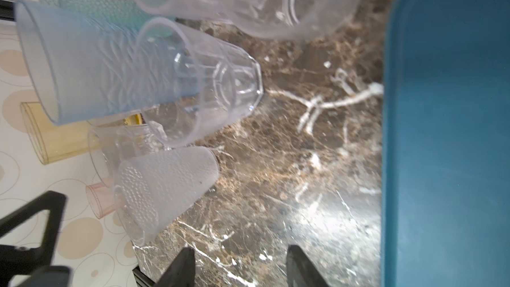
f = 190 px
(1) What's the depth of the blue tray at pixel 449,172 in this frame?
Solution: About 121 mm
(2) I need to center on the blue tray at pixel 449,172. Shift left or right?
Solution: Right
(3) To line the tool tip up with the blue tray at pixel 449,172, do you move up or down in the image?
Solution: Up
